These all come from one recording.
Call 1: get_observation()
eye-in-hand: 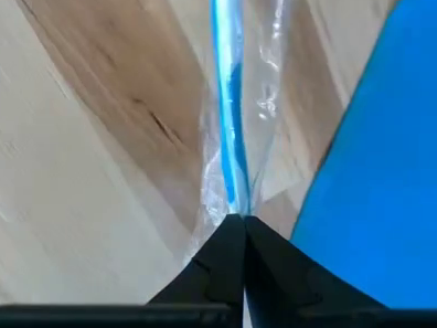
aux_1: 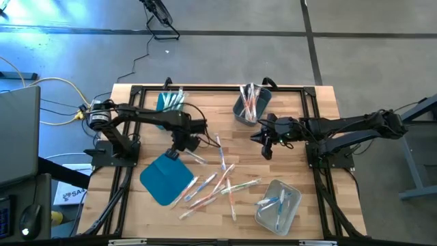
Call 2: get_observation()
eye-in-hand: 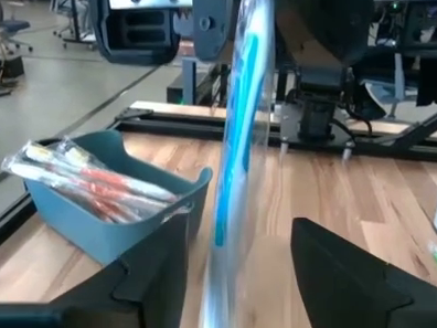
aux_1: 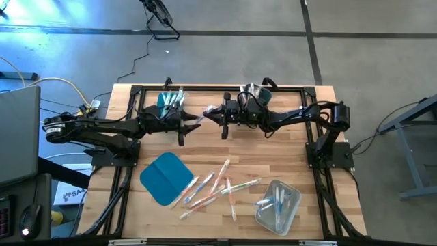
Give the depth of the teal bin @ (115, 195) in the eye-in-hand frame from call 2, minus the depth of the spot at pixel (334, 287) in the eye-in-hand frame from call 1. 0.316 m
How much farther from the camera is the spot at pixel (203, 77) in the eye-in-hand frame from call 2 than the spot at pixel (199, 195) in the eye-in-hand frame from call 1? 1.956 m
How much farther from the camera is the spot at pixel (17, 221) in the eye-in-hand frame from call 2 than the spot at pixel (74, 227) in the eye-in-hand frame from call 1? 0.283 m
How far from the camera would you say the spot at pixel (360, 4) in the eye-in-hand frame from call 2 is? Around 0.147 m
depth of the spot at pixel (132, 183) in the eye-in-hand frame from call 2 Around 0.407 m
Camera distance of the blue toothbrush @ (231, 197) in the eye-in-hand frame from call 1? Around 0.137 m
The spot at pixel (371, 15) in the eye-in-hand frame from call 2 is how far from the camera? Around 0.149 m
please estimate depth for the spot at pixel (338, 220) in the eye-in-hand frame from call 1 Around 0.152 m
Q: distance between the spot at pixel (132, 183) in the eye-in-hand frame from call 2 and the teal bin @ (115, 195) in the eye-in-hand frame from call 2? Around 0.033 m
